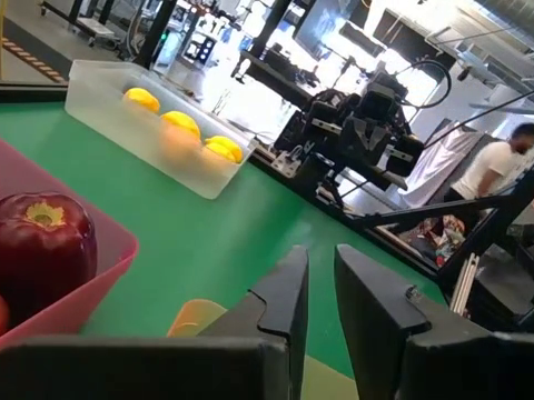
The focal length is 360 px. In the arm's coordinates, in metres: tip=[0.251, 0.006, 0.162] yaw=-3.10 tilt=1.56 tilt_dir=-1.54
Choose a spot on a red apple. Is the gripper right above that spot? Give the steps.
Red apple: pixel (28, 250)
Where the gripper would land: below the image
Error right in the image ≈ -0.105 m
Error up in the image ≈ 0.068 m
Image right, in the arm's axes = (cos(yaw), sin(yaw)) = (cos(-3.10), sin(-3.10)) = (-0.999, -0.042)
Image up, in the arm's axes = (-sin(yaw), cos(yaw)) = (0.042, -0.999)
Move = error right * image right + error up * image up = -0.105 * (-0.999, -0.042) + 0.068 * (0.042, -0.999) = (0.108, -0.064) m
Goal = tip + move = (0.251, 0.006) + (0.108, -0.064) = (0.359, -0.058) m
Length of the move = sqrt(0.108^2 + (-0.064)^2) = 0.126 m
Lined up (within 0.02 m)? 0.126 >= 0.02, so no
